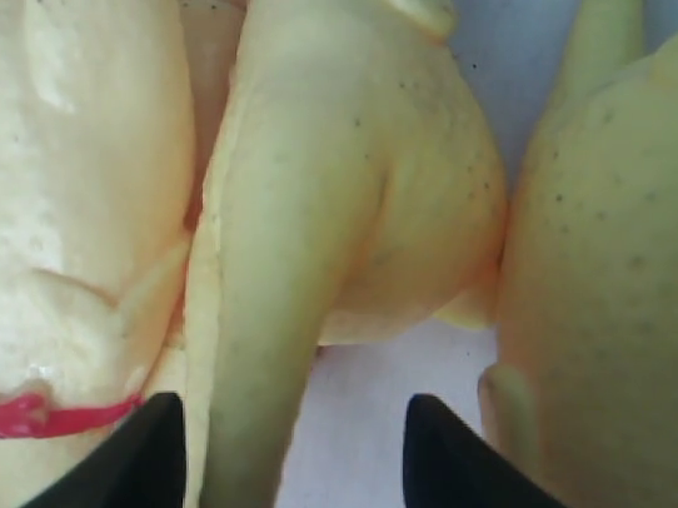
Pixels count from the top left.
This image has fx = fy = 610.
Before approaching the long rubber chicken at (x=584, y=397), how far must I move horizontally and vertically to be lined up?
Right: 2.0 inches, up: 0.5 inches.
